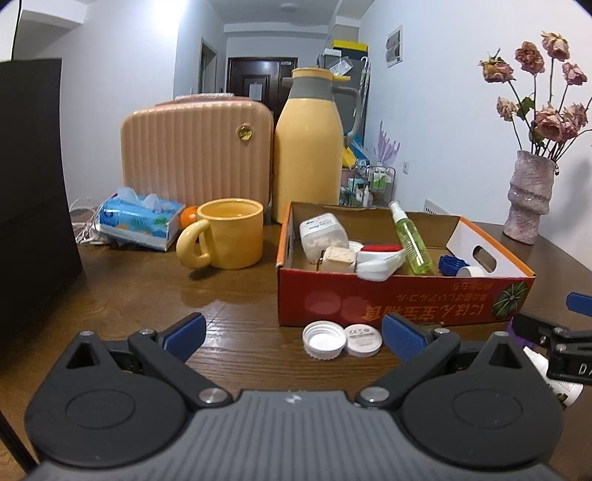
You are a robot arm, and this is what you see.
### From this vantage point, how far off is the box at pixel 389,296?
From the viewpoint of this photo, the box at pixel 389,296 is 25.8 cm away.

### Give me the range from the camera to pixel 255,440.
Relative to the camera, pixel 255,440 sits at a depth of 4.5 cm.

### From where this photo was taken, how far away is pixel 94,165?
The depth of pixel 94,165 is 236.2 cm.

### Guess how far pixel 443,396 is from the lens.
From where the picture was taken, pixel 443,396 is about 5.4 cm away.

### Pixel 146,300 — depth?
The depth of pixel 146,300 is 29.9 cm.

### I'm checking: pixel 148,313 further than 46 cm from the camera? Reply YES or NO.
NO

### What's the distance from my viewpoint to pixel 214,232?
Looking through the camera, pixel 214,232 is about 35.4 cm away.

